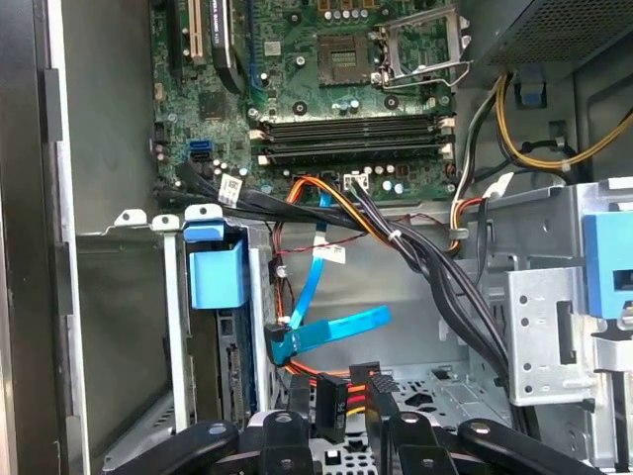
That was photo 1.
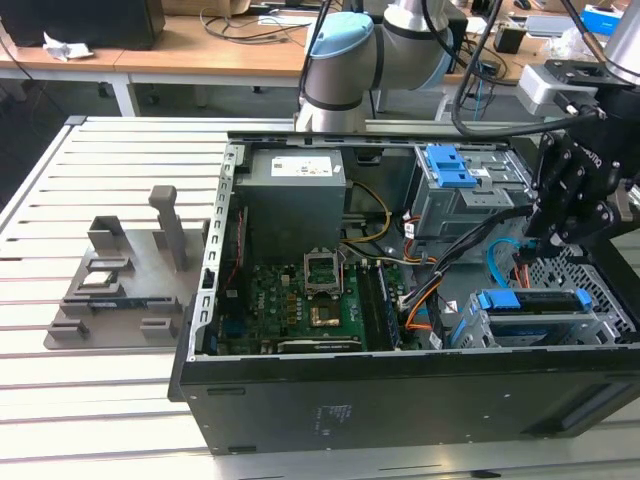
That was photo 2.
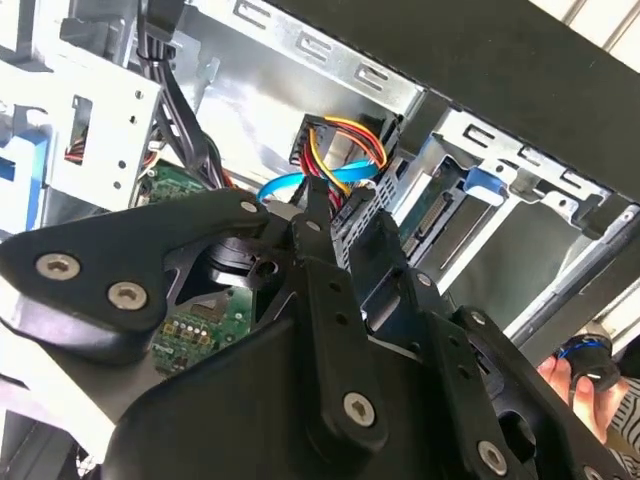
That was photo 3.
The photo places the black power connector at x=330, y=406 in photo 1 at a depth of fifteen centimetres.
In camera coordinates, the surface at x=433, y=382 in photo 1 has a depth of thirty-two centimetres.
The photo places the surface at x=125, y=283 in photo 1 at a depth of twenty-six centimetres.
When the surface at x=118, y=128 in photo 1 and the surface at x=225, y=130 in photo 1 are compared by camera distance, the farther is the surface at x=225, y=130 in photo 1.
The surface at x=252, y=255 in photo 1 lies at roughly nineteen centimetres from the camera.
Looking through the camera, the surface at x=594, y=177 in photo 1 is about thirty-one centimetres away.
